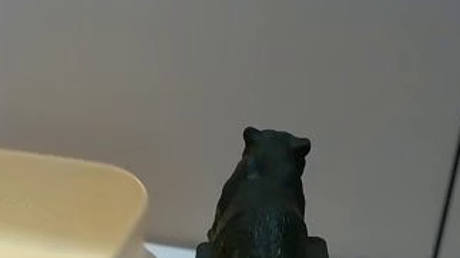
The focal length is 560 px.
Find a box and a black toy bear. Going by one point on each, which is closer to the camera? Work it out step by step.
Box: pixel (9, 211), depth ≈ 43.4 cm
Black toy bear: pixel (262, 217), depth ≈ 15.5 cm
Compare the depths: 15.5 < 43.4
Closer to the camera: black toy bear
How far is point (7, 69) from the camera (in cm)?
41.8
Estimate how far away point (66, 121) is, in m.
0.43
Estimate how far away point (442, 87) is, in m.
0.36
